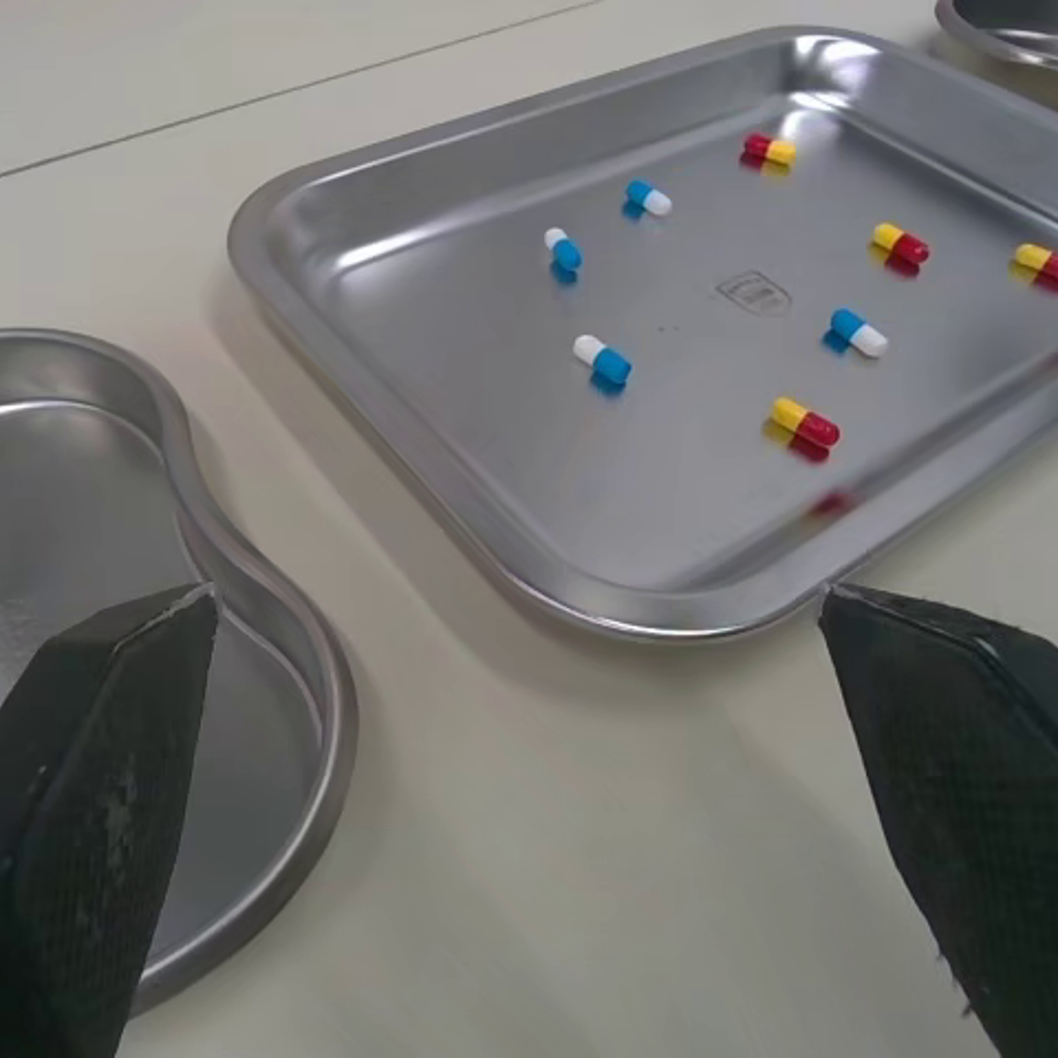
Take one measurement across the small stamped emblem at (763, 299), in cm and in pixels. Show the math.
Physical span ≈ 2.2 cm
Opposite edges: (732, 277), (784, 314)
Apparent span = √((784 - 732)² + (314 - 277)²) = 64 px
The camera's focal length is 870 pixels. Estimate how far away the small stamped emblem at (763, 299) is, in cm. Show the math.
Distance = focal length × physical span / apparent span = 870 × 2.2 / 64 = 29.9 cm
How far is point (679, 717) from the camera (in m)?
0.190
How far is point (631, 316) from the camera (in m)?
0.281
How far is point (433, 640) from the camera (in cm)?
19.9
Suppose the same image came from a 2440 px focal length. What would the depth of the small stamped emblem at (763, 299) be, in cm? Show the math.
Distance = focal length × physical span / apparent span = 2440 × 2.2 / 64 = 83.9 cm
